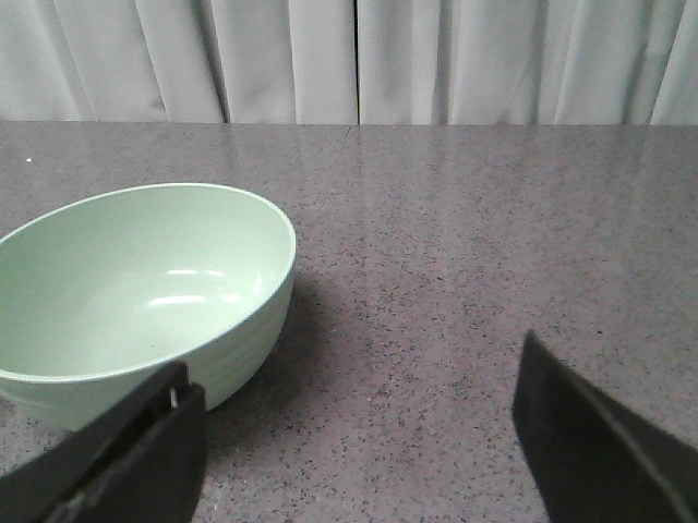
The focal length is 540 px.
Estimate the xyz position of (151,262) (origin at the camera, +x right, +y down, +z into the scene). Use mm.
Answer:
(-151, 10, 419)

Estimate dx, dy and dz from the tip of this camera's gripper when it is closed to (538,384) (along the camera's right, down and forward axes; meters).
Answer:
(0.033, -0.007, -0.015)

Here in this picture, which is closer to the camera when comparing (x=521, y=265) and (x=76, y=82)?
(x=521, y=265)

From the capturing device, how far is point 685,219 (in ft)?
1.702

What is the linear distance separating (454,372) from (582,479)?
290mm

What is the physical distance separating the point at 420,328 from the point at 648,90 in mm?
518

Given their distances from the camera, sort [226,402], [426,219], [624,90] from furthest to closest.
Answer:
[624,90] → [426,219] → [226,402]

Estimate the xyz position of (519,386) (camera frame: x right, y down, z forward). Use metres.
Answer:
(0.036, 0.028, 0.112)

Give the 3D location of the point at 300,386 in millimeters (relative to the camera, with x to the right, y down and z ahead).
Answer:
(-31, 93, 364)

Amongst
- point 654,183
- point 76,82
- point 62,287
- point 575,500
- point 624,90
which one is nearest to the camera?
point 575,500

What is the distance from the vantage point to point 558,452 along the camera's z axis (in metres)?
0.094

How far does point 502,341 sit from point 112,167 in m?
0.526

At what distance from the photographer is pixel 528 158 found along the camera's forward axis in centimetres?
64.9

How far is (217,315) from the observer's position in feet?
1.342

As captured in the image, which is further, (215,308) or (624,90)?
(624,90)

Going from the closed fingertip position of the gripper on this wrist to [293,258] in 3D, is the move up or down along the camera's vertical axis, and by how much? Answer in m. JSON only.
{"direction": "up", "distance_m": 0.026}

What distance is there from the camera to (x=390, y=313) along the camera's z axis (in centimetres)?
42.4

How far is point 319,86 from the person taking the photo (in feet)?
2.449

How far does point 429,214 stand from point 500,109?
26.8cm

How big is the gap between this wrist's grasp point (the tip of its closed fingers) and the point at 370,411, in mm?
239

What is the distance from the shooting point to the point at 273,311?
300mm

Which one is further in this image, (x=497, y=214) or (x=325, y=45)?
(x=325, y=45)

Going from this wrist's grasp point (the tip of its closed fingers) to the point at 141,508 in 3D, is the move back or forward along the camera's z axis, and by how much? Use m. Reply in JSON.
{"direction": "back", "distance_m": 0.030}

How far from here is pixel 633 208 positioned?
541 millimetres

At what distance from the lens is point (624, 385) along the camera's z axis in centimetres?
35.4

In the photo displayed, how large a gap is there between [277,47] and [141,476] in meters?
0.720

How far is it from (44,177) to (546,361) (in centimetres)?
70.0
